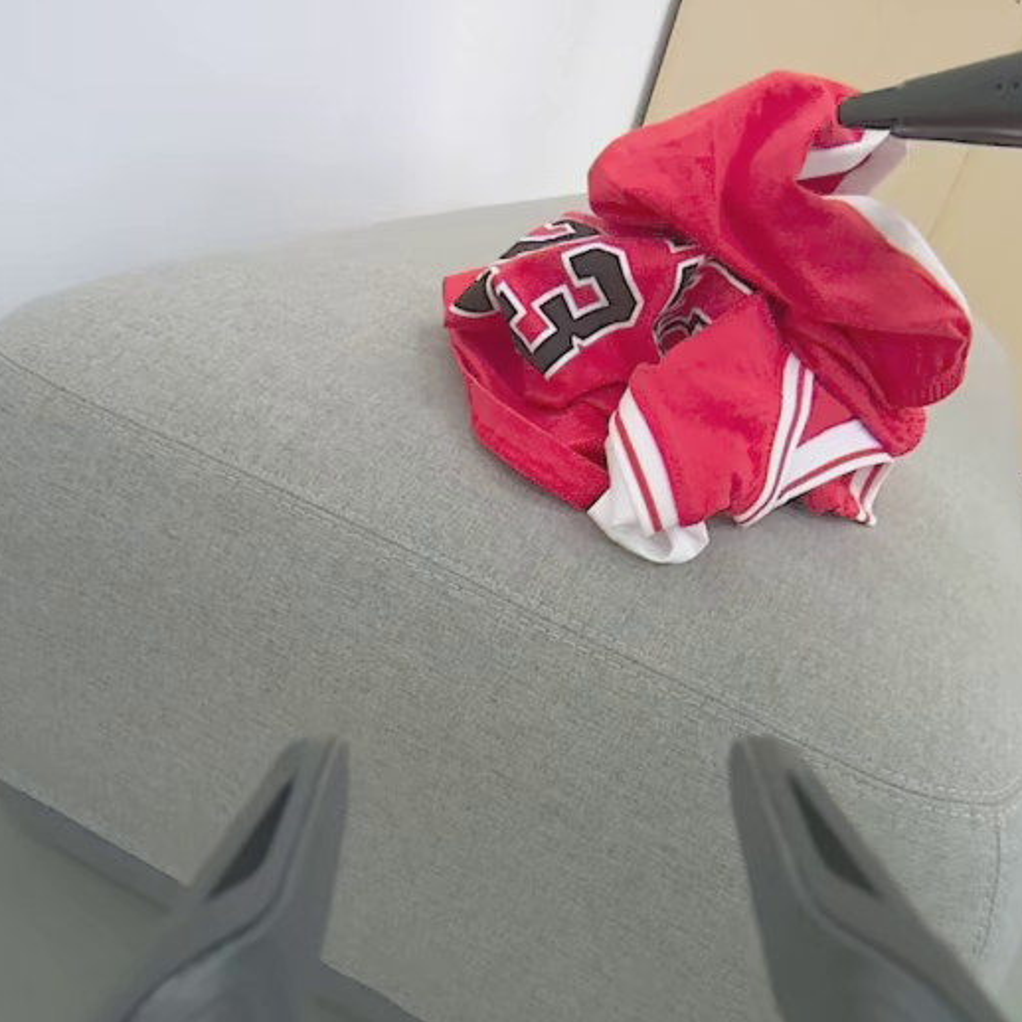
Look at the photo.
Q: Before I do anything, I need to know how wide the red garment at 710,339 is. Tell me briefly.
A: About 0.188 m.
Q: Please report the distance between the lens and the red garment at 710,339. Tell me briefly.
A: Roughly 0.369 m from the viewpoint.
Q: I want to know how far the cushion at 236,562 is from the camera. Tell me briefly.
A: The cushion at 236,562 sits about 0.379 m away.
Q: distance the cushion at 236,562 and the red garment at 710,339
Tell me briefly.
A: About 0.202 m.
